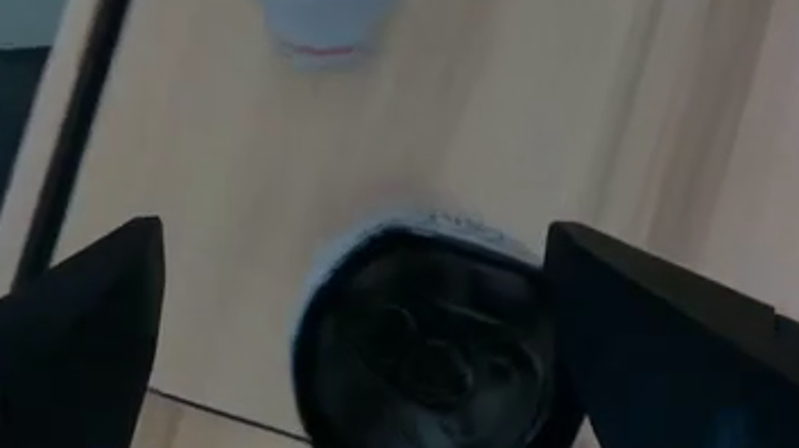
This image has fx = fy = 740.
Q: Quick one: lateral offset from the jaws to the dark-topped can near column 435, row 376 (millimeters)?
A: right: 13 mm
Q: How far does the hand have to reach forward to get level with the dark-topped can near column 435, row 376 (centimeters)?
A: 1.4 cm
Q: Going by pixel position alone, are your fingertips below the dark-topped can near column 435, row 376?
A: no
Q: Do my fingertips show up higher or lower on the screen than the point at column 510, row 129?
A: lower
